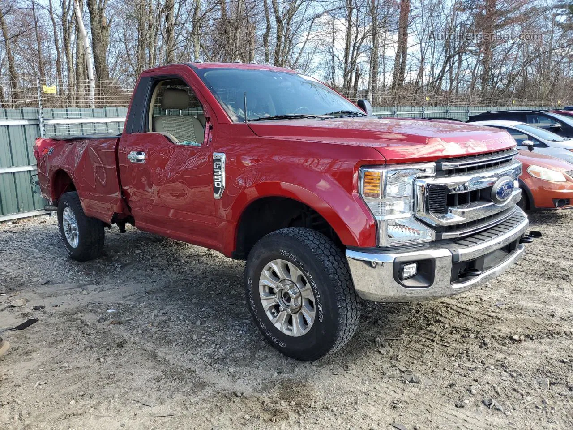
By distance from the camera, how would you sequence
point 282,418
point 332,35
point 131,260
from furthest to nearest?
1. point 332,35
2. point 131,260
3. point 282,418

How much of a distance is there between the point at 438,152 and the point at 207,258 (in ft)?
11.6

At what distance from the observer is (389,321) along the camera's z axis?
386cm

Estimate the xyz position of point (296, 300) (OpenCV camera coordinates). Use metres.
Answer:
(0.07, 0.57, 3.18)

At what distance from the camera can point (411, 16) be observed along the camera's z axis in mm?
22578

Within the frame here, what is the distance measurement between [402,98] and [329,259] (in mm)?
16535

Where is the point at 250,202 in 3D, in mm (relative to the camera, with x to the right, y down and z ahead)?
(-254, -88, 3404)

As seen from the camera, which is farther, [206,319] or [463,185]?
[206,319]

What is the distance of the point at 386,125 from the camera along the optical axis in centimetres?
350

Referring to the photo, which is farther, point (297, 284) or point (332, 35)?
point (332, 35)

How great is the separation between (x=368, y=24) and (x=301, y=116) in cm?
1779

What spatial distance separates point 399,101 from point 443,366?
1615cm

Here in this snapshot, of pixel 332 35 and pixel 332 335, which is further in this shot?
pixel 332 35

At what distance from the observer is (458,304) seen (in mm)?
4152

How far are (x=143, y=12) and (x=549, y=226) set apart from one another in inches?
576

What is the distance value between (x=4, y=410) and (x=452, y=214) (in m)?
2.92

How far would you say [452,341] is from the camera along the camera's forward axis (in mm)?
3492

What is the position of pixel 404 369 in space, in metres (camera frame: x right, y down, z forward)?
(0.78, 1.02, 3.16)

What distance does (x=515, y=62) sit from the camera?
3011 cm

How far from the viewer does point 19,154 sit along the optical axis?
27.5 ft

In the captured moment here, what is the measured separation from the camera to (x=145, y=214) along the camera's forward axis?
453cm

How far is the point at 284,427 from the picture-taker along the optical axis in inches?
103

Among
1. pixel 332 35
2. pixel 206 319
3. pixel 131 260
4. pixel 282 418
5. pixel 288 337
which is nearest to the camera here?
pixel 282 418
